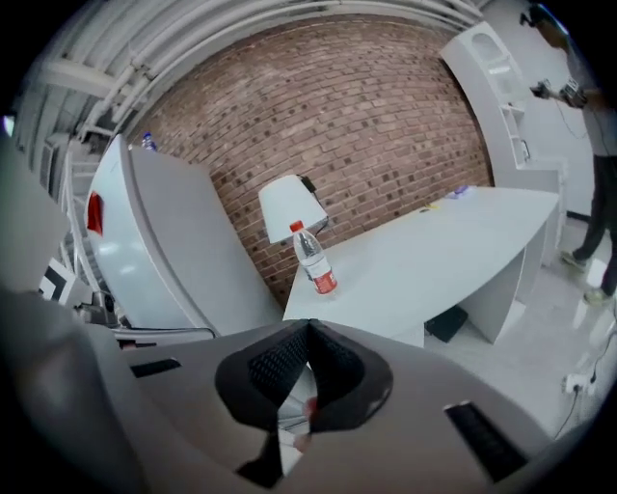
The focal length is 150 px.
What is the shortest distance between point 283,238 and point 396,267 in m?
0.326

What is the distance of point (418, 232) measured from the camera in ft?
1.572

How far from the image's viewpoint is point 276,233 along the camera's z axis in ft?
1.369

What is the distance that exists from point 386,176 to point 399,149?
204mm

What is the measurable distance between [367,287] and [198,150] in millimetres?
1176

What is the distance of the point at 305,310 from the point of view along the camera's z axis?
1.262 ft

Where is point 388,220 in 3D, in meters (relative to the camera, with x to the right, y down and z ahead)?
(0.479, -0.164, 0.824)

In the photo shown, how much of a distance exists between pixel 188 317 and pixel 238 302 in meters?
0.253

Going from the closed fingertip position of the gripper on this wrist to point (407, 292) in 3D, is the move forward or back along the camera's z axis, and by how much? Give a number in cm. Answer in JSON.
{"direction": "forward", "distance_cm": 16.8}

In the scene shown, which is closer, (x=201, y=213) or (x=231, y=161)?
(x=201, y=213)

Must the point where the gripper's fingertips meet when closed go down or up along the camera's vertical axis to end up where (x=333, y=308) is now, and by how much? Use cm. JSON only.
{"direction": "down", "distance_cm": 9.9}

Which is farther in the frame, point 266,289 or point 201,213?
point 266,289

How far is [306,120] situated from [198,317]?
3.370ft

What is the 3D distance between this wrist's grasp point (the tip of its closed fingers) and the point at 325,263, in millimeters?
233

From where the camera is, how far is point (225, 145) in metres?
0.697

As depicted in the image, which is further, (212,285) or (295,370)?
(212,285)

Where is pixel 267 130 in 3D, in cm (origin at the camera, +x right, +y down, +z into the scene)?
(-24.2, -66.3, 68.2)

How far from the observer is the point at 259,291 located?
77.0 centimetres

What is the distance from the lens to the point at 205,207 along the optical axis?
0.590 metres

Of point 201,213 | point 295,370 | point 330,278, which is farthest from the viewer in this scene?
point 201,213

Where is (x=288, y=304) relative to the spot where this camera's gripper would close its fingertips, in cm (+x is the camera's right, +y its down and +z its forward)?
(-6.1, 13.0, 33.8)

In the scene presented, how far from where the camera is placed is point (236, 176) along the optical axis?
2.472 feet

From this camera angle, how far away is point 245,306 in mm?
594

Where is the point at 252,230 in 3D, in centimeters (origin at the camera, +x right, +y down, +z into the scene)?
(-35.1, -10.3, 84.4)

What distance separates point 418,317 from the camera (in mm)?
210

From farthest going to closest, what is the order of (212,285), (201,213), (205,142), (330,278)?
(205,142) → (201,213) → (212,285) → (330,278)

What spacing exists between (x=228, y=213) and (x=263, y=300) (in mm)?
559
